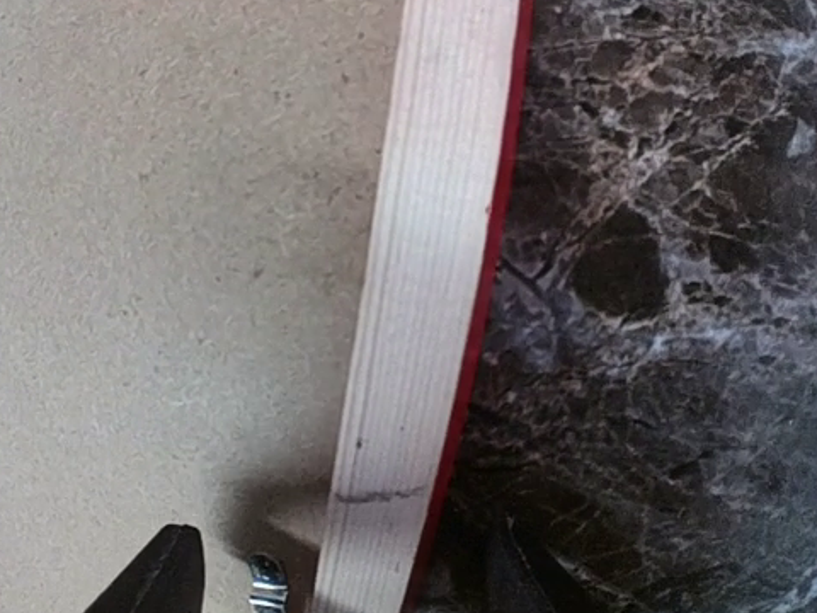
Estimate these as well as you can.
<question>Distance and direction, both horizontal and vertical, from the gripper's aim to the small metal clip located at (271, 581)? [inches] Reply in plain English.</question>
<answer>Jog 0.6 inches to the left and 0.8 inches down.</answer>
